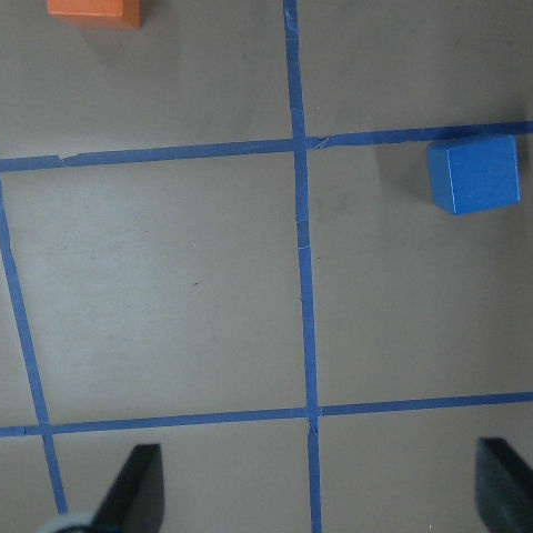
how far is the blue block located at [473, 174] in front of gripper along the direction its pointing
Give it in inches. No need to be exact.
roughly 9 in

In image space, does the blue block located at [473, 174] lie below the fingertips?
no

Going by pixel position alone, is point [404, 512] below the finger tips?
yes

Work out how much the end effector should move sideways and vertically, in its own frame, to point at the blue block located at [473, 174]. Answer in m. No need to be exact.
right: 0.13 m, up: 0.10 m

